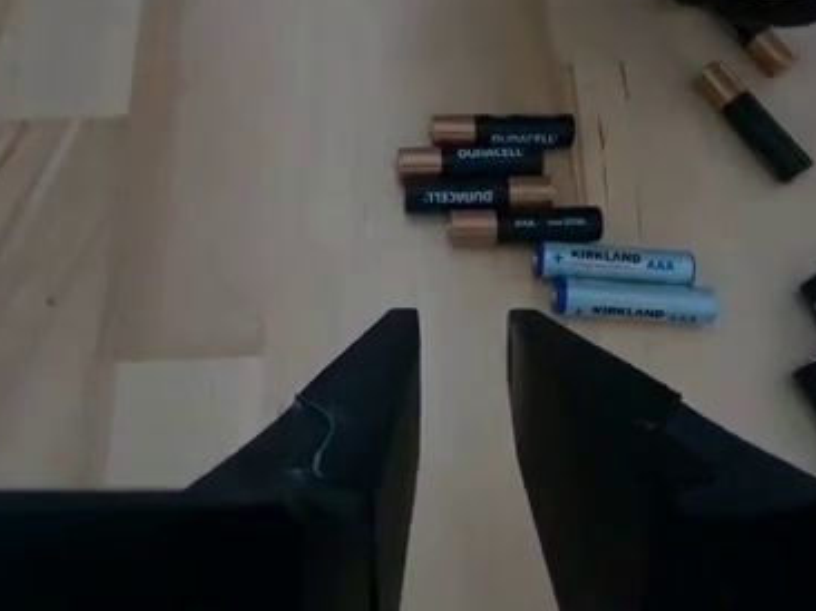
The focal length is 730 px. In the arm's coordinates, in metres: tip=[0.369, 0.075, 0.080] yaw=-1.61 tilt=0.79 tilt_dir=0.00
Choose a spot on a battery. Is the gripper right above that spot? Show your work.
Battery: pixel (645, 266)
Where the gripper would land: (439, 431)
Error right in the image: about 0.057 m
Error up in the image: about 0.042 m
Image right, in the arm's axes = (cos(yaw), sin(yaw)) = (cos(-1.61), sin(-1.61)) = (-0.039, -0.999)
Image up, in the arm's axes = (-sin(yaw), cos(yaw)) = (0.999, -0.039)
Move = error right * image right + error up * image up = 0.057 * (-0.039, -0.999) + 0.042 * (0.999, -0.039) = (0.040, -0.059) m
Target = tip + move = (0.369, 0.075) + (0.040, -0.059) = (0.409, 0.016) m
Length of the move = sqrt(0.040^2 + (-0.059)^2) = 0.071 m
Lined up (within 0.02 m)? 0.071 >= 0.02, so no
